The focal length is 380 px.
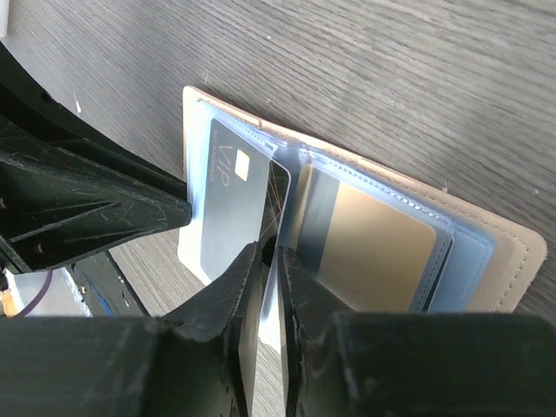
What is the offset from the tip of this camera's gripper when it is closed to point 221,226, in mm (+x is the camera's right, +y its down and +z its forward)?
(-22, -9, 26)

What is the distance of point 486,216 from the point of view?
10.2cm

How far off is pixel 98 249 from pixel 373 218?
139 mm

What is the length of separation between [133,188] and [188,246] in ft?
0.165

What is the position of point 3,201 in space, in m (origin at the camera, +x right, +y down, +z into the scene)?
(-0.119, -0.003, 0.159)

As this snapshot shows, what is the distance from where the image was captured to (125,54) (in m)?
0.231

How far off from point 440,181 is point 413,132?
17 mm

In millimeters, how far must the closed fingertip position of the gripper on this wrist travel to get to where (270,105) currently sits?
59

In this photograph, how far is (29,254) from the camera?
6.85 inches

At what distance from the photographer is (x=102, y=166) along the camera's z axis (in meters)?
0.169

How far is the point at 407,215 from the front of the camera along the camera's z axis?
0.113m

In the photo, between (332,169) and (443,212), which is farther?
(332,169)

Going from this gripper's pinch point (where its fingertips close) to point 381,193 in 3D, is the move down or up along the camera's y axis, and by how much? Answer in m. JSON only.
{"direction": "up", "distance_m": 0.022}

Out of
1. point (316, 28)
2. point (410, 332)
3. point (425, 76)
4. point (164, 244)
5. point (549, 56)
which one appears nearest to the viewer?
point (410, 332)

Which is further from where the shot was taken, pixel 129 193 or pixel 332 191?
pixel 129 193

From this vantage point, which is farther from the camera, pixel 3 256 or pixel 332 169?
pixel 3 256

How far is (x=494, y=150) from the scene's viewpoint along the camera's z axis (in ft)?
0.323

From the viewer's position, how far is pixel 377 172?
0.401 feet

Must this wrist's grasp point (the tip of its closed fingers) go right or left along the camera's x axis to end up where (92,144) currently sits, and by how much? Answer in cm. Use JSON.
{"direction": "left", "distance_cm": 8.2}

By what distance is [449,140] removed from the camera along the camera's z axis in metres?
0.106

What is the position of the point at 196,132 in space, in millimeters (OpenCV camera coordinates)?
(-38, -35, 175)

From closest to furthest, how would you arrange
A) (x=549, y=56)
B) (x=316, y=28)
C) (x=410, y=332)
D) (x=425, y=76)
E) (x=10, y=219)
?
(x=410, y=332)
(x=549, y=56)
(x=425, y=76)
(x=316, y=28)
(x=10, y=219)

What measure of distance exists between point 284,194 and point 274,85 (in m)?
0.044

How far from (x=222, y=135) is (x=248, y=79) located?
0.084 ft

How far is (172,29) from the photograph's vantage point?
190 millimetres

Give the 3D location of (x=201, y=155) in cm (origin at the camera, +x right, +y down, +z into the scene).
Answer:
(-3.6, -2.5, 17.5)

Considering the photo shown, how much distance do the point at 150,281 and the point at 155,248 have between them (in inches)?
1.24
